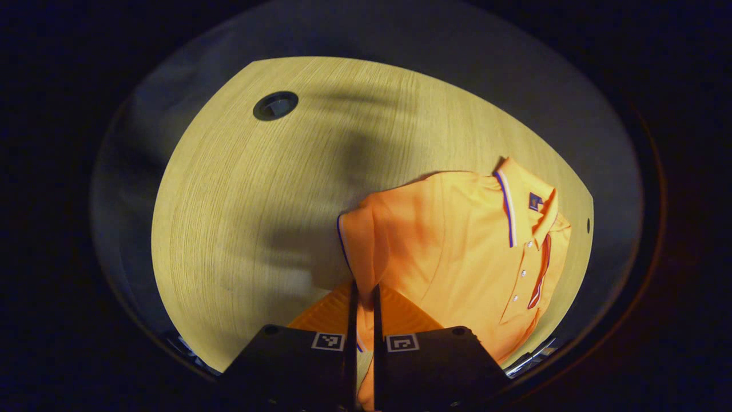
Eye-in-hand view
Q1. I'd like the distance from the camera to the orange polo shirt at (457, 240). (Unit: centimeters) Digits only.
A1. 16.9

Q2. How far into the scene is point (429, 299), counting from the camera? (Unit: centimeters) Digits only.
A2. 15.6

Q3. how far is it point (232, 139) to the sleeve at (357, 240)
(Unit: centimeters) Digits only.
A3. 18.9

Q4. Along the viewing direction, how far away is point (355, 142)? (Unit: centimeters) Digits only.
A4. 17.2

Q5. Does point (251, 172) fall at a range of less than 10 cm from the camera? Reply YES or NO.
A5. NO

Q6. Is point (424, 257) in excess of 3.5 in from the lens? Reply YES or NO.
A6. YES

